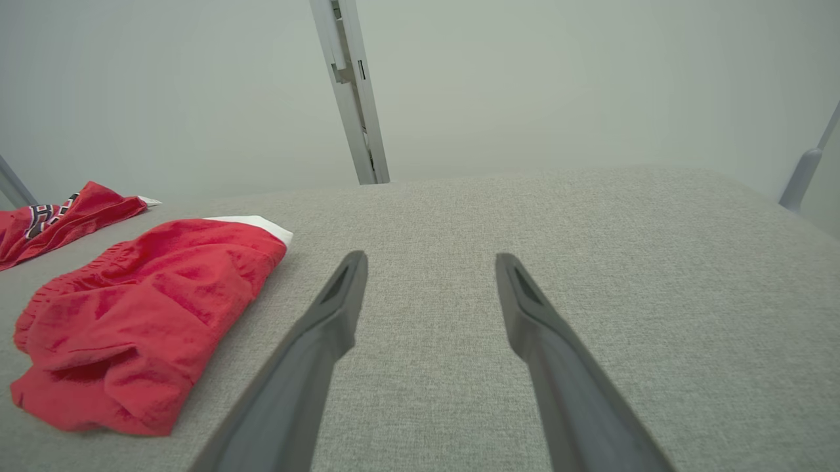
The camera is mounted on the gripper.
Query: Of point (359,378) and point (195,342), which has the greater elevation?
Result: point (195,342)
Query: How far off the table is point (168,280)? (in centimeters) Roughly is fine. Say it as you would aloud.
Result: five centimetres
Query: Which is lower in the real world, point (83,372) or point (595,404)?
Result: point (83,372)
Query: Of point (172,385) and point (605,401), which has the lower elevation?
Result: point (172,385)
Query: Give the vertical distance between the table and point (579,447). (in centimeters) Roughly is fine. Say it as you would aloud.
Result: twelve centimetres
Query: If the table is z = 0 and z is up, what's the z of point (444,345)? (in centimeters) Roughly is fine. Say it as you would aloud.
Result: zero centimetres
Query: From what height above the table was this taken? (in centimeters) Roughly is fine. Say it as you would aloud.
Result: eighteen centimetres
